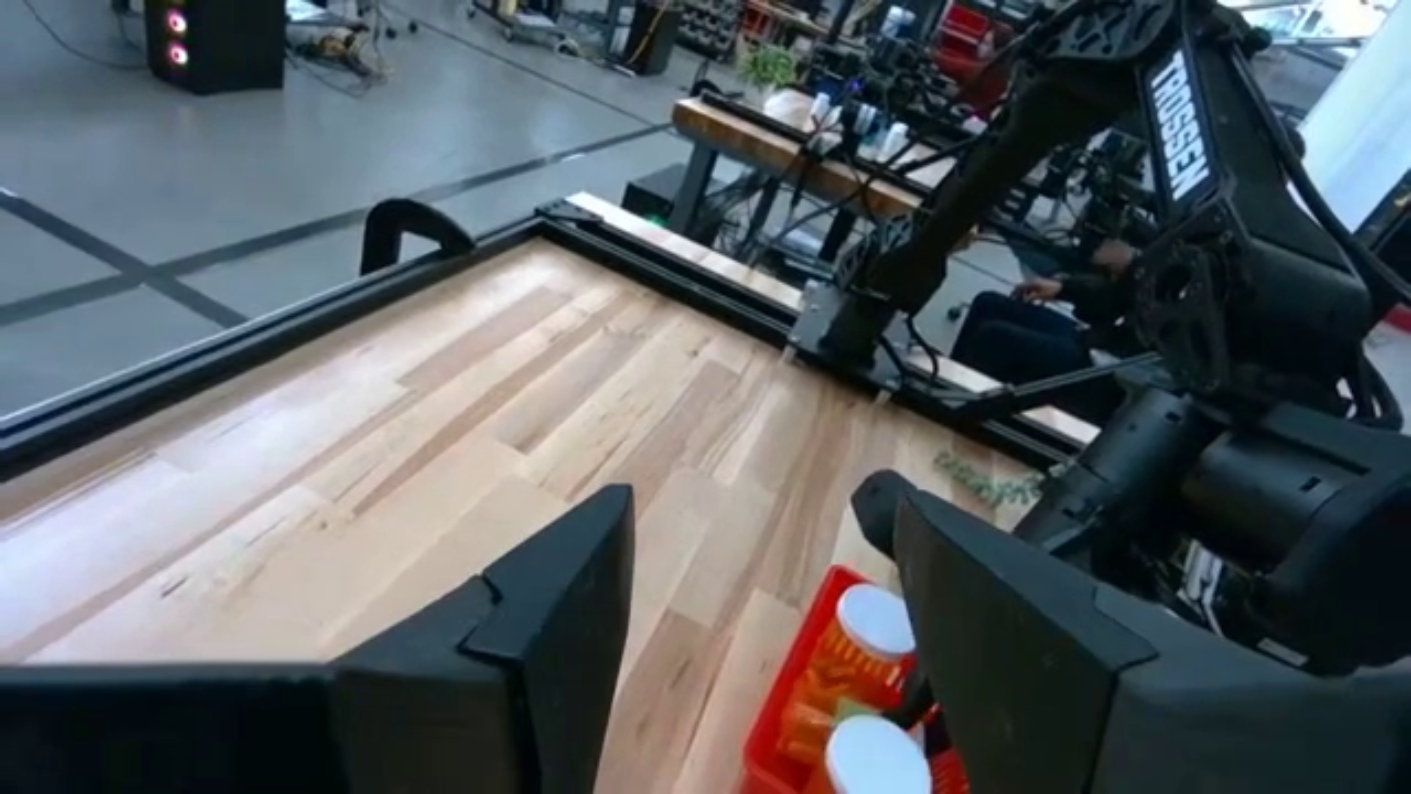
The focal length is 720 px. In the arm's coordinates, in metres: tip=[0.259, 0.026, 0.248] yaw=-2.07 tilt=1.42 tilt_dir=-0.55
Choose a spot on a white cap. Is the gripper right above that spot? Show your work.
White cap: pixel (874, 759)
Going straight down, the gripper lands: below the picture
Gap right in the picture ≈ 0.125 m
Gap up in the picture ≈ 0.105 m
Picture right, in the arm's axes = (cos(yaw), sin(yaw)) = (cos(-2.07), sin(-2.07)) = (-0.479, -0.878)
Picture up, in the arm's axes = (-sin(yaw), cos(yaw)) = (0.878, -0.479)
Move = gap right × picture right + gap up × picture up = 0.125 × (-0.479, -0.878) + 0.105 × (0.878, -0.479) = (0.032, -0.160) m
New position = tip + move = (0.259, 0.026) + (0.032, -0.160) = (0.291, -0.134) m
Length of the move = √(0.032² + (-0.160)²) = 0.163 m
Lined up (within 0.02 m)? 0.163 ≥ 0.02, so no
